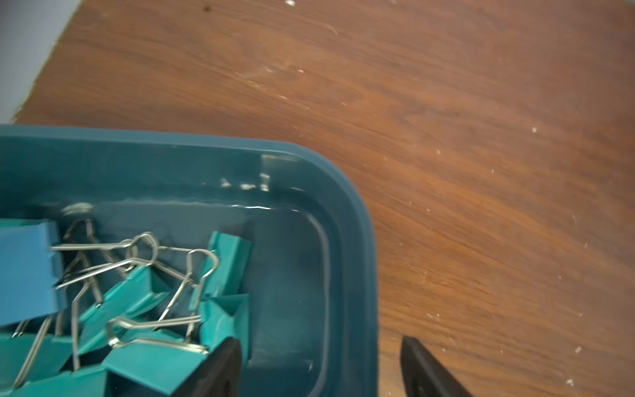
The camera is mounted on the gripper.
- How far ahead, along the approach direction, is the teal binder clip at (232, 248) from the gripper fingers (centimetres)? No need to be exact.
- About 6 cm.
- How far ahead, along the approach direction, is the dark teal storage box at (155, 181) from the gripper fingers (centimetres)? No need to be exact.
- About 8 cm.
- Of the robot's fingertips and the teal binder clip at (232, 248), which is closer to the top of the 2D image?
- The teal binder clip at (232, 248) is nearer the top of the 2D image than the robot's fingertips.
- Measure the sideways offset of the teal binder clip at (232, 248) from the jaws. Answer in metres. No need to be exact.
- Roughly 0.06 m left for the teal binder clip at (232, 248).
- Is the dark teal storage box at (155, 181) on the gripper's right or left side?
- I'm going with left.
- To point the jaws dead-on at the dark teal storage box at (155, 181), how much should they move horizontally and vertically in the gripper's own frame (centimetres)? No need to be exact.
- Aligning the claw with the dark teal storage box at (155, 181) in the tool frame takes 11 cm left and 4 cm up.
